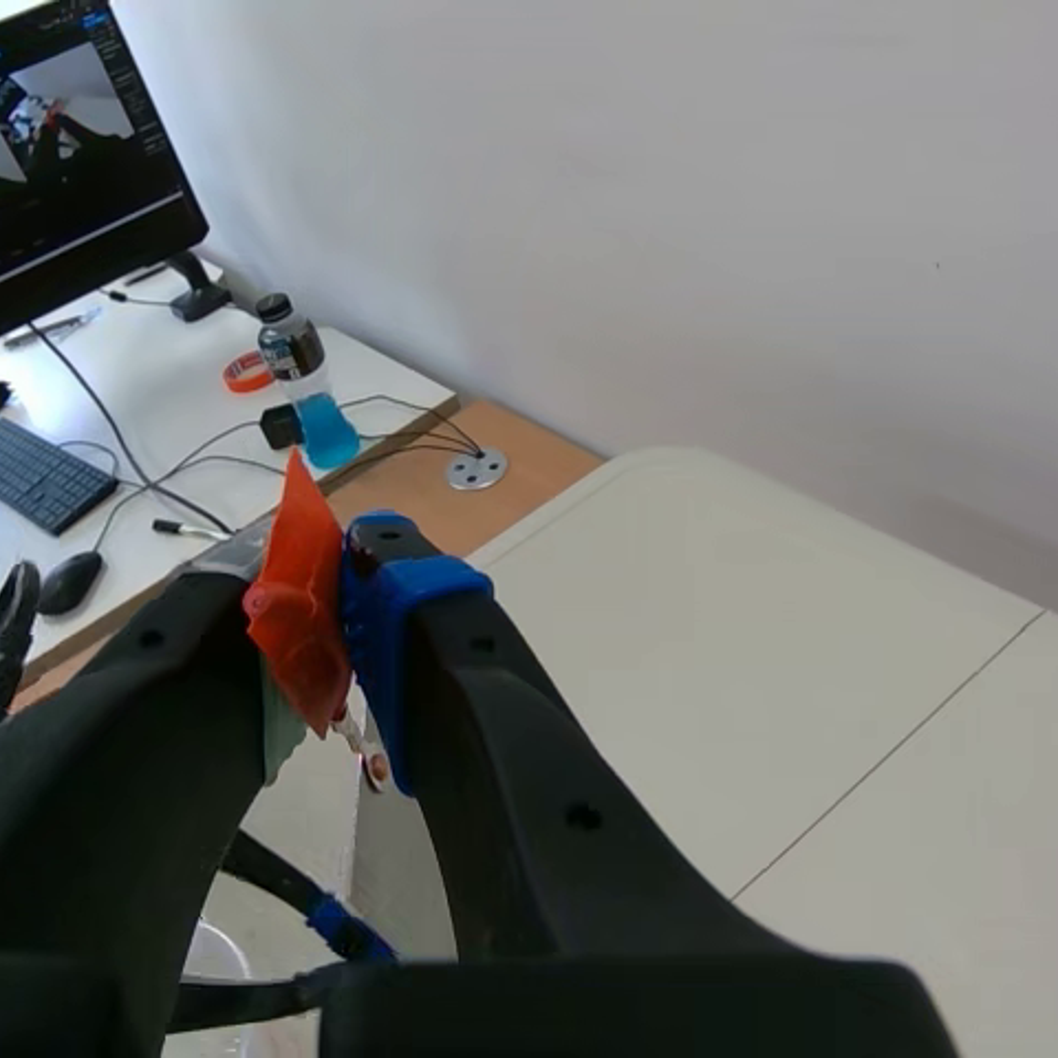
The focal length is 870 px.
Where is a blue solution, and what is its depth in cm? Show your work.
Location: (331, 439)
Opposite edges: (308, 397), (342, 464)
Apparent span = sqrt((342 - 308)**2 + (464 - 397)**2) = 75 px
Actual span ~ 9.6 cm
Depth = focal length * actual span / apparent span = 870 * 9.6 / 75 = 111.4 cm
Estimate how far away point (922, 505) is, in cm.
65.1
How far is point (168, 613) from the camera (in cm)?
9.7
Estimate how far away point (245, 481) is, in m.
1.107
